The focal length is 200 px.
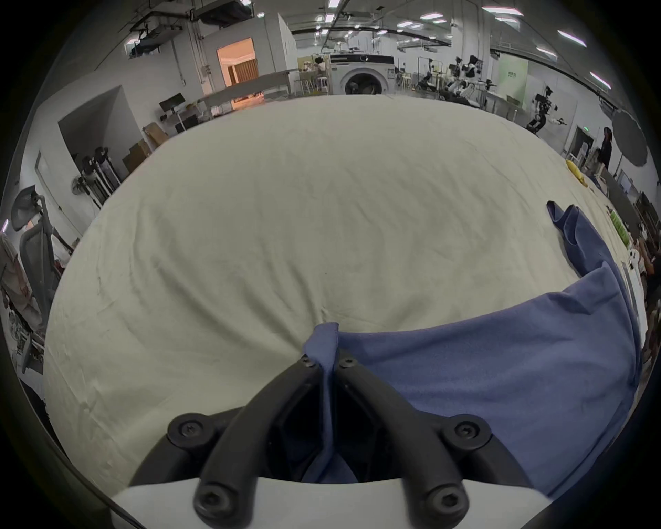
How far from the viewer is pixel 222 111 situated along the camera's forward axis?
4.244 m
